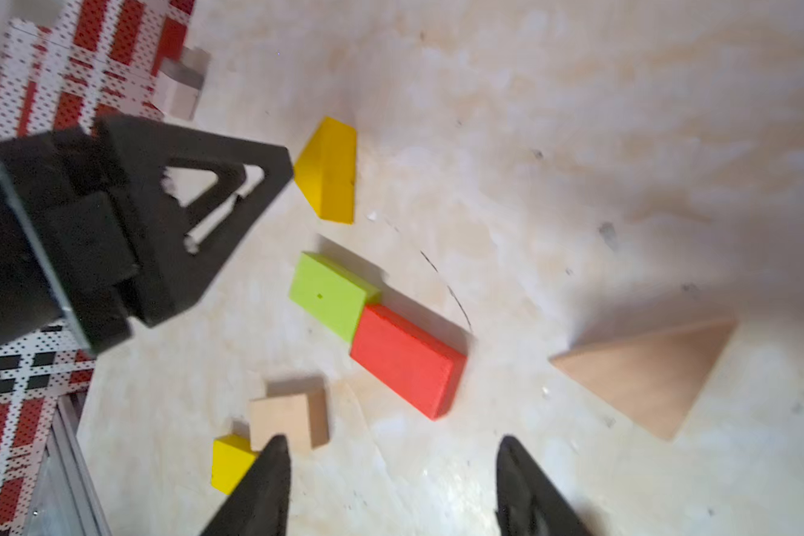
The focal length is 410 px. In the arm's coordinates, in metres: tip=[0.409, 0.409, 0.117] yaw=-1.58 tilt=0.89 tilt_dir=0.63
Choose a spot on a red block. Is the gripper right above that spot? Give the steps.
Red block: at (395, 350)
Where the gripper would land: (528, 403)
Offset right in the image ≈ -0.059 m
Offset up in the image ≈ 0.019 m
Image right, in the arm's axes = (cos(yaw), sin(yaw)) = (cos(-1.58), sin(-1.58)) = (-0.009, -1.000)
Image up, in the arm's axes = (-sin(yaw), cos(yaw)) = (1.000, -0.009)
Move = offset right * image right + offset up * image up = -0.059 * (-0.009, -1.000) + 0.019 * (1.000, -0.009) = (0.020, 0.059) m
New position = tip + move = (0.409, 0.409) + (0.020, 0.059) = (0.429, 0.468) m
Distance to move = sqrt(0.020^2 + 0.059^2) = 0.062 m
Lined up (within 0.02 m)? 0.062 >= 0.02, so no
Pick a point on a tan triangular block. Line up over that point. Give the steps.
Tan triangular block: at (645, 372)
Where the gripper would land: (528, 403)
Offset right in the image ≈ 0.048 m
Offset up in the image ≈ 0.016 m
Image right, in the arm's axes = (cos(yaw), sin(yaw)) = (cos(-1.58), sin(-1.58)) = (-0.009, -1.000)
Image up, in the arm's axes = (-sin(yaw), cos(yaw)) = (1.000, -0.009)
Move = offset right * image right + offset up * image up = 0.048 * (-0.009, -1.000) + 0.016 * (1.000, -0.009) = (0.016, -0.048) m
New position = tip + move = (0.409, 0.409) + (0.016, -0.048) = (0.425, 0.361) m
Distance to move = sqrt(0.016^2 + (-0.048)^2) = 0.051 m
Lined up to begin with (within 0.02 m)? 0.051 >= 0.02, so no
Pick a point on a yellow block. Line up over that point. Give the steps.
Yellow block: at (322, 171)
Where the gripper would land: (528, 403)
Offset right in the image ≈ -0.099 m
Offset up in the image ≈ 0.111 m
Image right, in the arm's axes = (cos(yaw), sin(yaw)) = (cos(-1.58), sin(-1.58)) = (-0.009, -1.000)
Image up, in the arm's axes = (-sin(yaw), cos(yaw)) = (1.000, -0.009)
Move = offset right * image right + offset up * image up = -0.099 * (-0.009, -1.000) + 0.111 * (1.000, -0.009) = (0.112, 0.098) m
New position = tip + move = (0.409, 0.409) + (0.112, 0.098) = (0.521, 0.507) m
Distance to move = sqrt(0.112^2 + 0.098^2) = 0.149 m
Lined up to begin with (within 0.02 m)? 0.149 >= 0.02, so no
